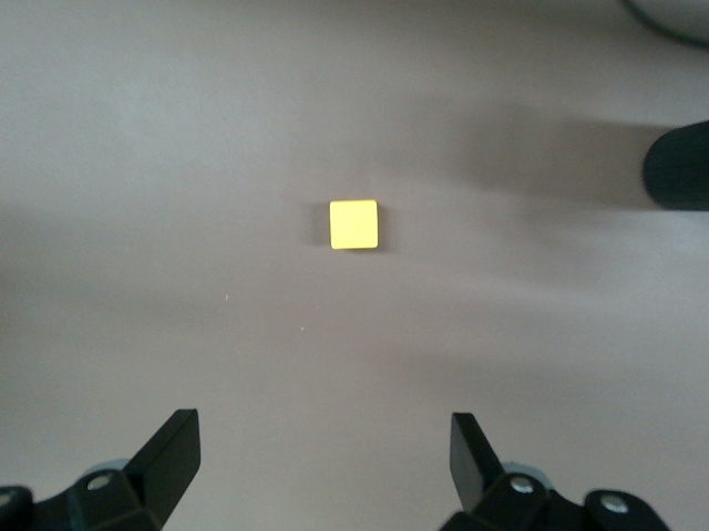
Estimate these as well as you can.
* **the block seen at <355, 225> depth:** 45.1 cm
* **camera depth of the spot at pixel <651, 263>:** 50.6 cm
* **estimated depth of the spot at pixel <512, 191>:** 49.5 cm
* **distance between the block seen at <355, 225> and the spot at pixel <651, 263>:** 36.0 cm
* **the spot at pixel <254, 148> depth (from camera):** 48.9 cm
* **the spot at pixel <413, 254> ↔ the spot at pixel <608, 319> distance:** 25.1 cm
